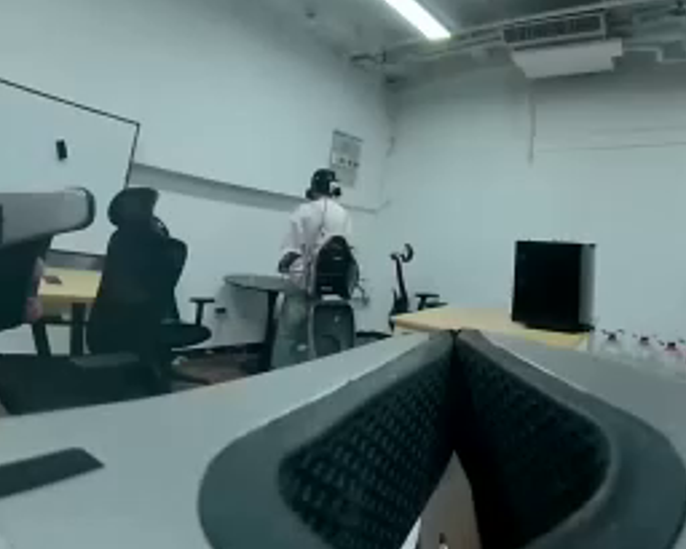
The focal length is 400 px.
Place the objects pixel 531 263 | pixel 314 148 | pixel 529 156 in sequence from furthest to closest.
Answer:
pixel 314 148, pixel 529 156, pixel 531 263

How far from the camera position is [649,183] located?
8.745ft

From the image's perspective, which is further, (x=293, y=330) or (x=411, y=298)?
(x=411, y=298)

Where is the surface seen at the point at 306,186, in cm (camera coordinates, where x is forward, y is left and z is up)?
(398.0, 36.8, 83.6)

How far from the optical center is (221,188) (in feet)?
11.26

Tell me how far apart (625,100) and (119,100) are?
4.10 metres

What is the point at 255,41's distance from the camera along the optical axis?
3266mm

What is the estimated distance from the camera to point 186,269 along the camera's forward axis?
11.074 ft

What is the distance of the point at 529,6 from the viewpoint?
2885 millimetres

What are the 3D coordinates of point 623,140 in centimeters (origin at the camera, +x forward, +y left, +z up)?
(278.8, -237.2, 103.7)

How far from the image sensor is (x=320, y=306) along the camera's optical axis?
110.35 inches

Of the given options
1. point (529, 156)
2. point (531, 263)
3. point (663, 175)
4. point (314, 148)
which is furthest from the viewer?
point (314, 148)

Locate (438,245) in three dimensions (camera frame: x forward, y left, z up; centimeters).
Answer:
(417.6, -96.7, 28.1)

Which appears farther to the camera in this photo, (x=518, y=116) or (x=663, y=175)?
(x=518, y=116)

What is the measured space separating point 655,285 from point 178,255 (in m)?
3.27

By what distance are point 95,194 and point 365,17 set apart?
9.584 feet

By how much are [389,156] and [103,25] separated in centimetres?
319.9

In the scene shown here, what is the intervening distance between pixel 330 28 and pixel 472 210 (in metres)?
2.32

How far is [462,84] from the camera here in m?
3.93

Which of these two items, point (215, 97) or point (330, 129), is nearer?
point (215, 97)

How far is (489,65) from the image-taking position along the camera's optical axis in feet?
12.13

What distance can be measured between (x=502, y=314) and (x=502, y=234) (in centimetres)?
143.1

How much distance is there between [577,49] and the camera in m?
2.50
